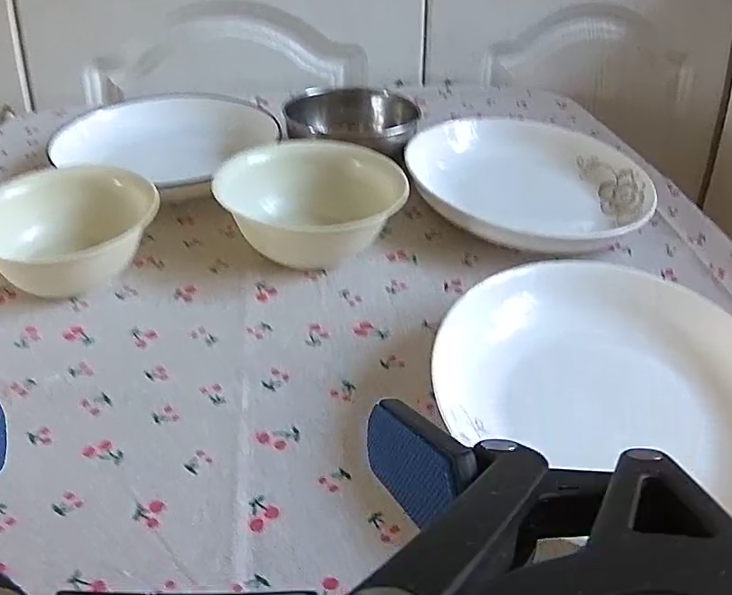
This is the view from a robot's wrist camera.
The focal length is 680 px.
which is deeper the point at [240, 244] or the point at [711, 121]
Farther: the point at [711, 121]
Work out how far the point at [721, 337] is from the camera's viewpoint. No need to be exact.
30 centimeters.
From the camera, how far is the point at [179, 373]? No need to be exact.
That's 30 centimeters.
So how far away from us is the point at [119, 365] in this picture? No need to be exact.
It's roughly 30 centimeters from the lens.
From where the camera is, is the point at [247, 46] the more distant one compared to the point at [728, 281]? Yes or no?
yes
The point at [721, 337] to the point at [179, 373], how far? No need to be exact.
Roughly 27 centimeters in a straight line.
